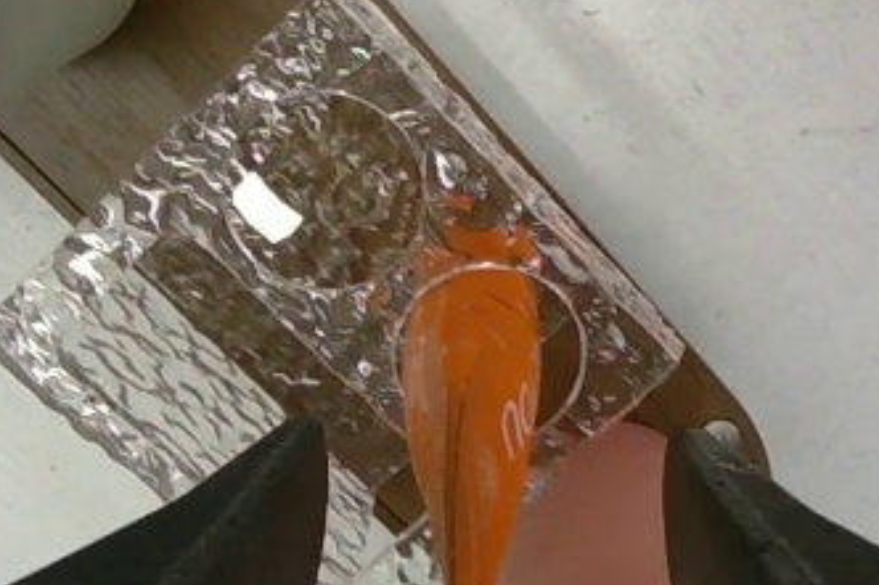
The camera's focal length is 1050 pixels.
Q1. Given the gripper's current pointing direction, how far ahead of the fingertips is the small flat orange toothpaste tube? Use a full sentence.
A1. Along where the gripper points, the separation between its tips and the small flat orange toothpaste tube is 0.010 m.

Q2. From the jaws, how far left or right is the small flat orange toothpaste tube? Use a full sentence.
A2. I need to move sideways to line up with the small flat orange toothpaste tube, and the move is 0.004 m to the left.

